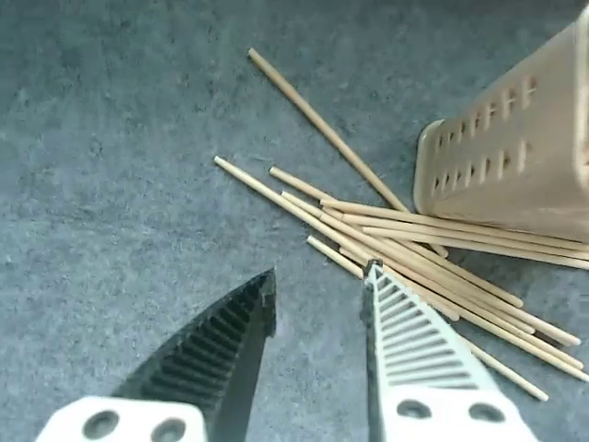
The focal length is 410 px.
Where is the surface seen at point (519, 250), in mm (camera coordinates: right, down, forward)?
(150, 20, 278)

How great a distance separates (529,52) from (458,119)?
0.113 m

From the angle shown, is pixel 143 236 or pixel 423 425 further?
pixel 143 236

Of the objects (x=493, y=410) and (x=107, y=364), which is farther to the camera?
(x=107, y=364)

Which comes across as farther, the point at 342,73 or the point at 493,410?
the point at 342,73

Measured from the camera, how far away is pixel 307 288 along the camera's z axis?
0.907 feet

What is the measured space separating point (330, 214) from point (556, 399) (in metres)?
0.196

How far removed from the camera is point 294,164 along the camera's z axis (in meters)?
0.280

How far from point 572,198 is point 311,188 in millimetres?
159

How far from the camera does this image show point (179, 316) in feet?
0.891

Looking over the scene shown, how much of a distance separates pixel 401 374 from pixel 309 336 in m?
0.197

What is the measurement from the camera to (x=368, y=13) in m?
0.289

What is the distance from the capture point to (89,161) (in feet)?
0.904

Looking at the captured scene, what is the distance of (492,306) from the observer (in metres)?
0.279

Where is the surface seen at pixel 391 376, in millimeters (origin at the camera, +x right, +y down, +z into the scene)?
(19, 31, 84)

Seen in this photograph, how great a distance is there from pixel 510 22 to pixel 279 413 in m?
0.312

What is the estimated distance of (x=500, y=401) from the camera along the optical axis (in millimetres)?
74

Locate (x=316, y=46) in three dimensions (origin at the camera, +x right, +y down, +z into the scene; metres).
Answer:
(0.015, -0.119, 0.286)

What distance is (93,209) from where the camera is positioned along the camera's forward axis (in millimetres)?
274

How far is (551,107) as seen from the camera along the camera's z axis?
0.490 feet

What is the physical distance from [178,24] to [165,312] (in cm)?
19.4
